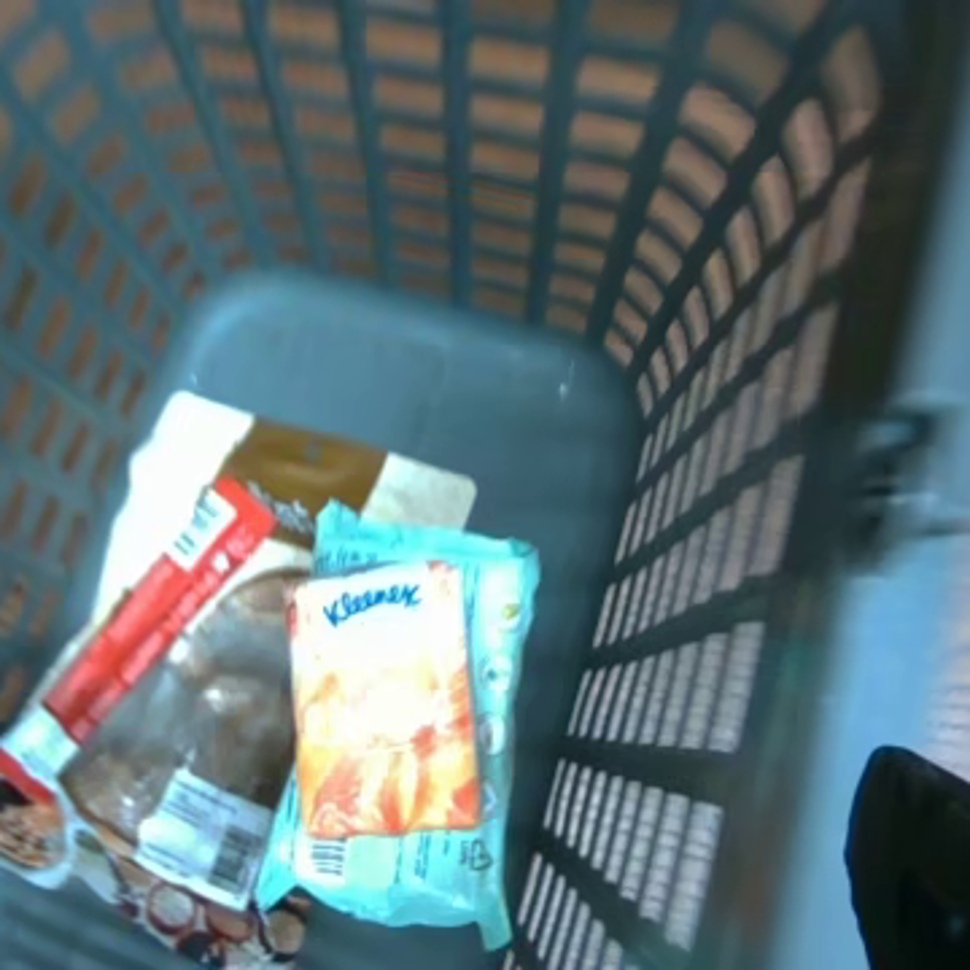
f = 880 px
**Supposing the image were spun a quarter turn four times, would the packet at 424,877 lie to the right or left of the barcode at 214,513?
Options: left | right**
right

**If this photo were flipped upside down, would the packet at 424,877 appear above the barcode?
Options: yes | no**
yes

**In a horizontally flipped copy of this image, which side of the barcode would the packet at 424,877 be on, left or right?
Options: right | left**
left

